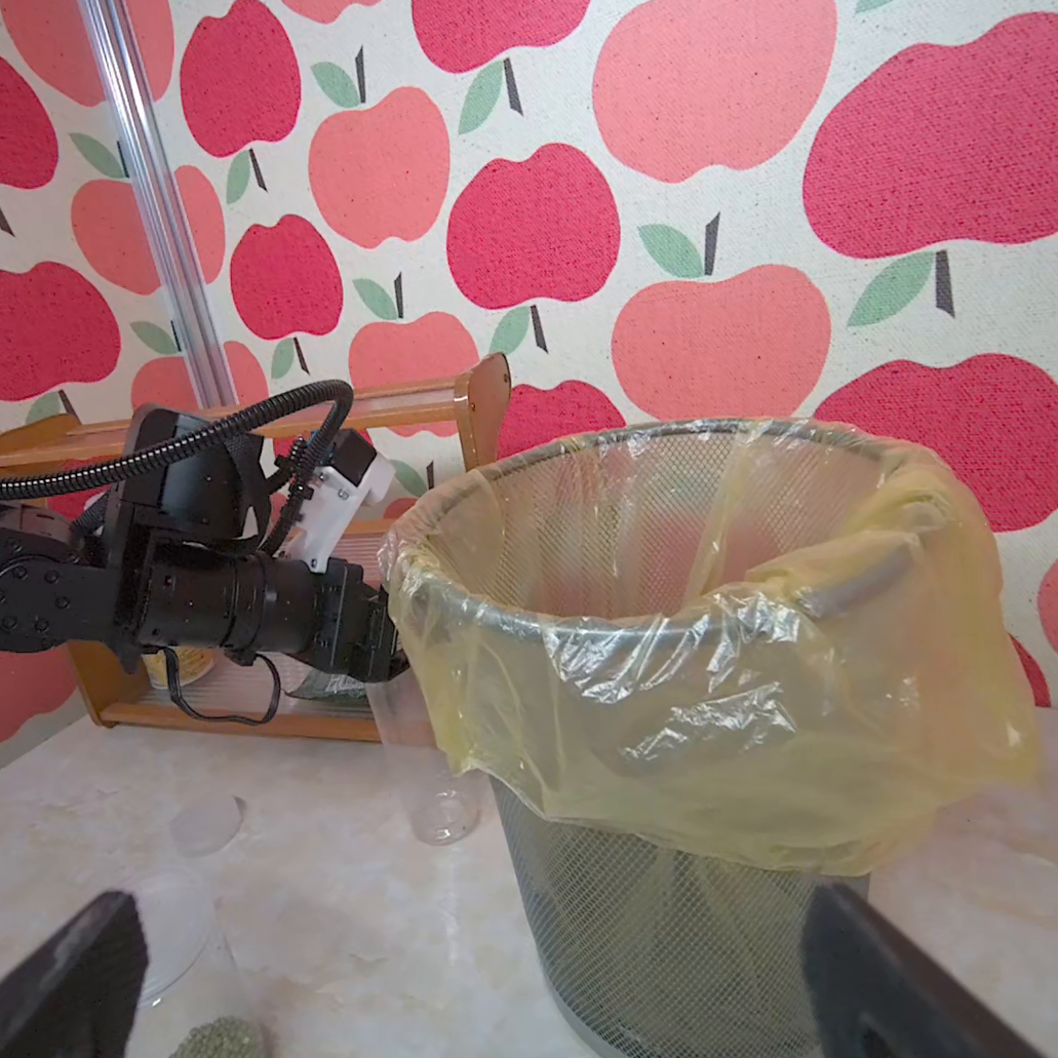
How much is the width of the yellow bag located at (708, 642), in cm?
Roughly 22.5 centimeters

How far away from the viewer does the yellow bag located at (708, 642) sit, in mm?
Roughly 224 millimeters

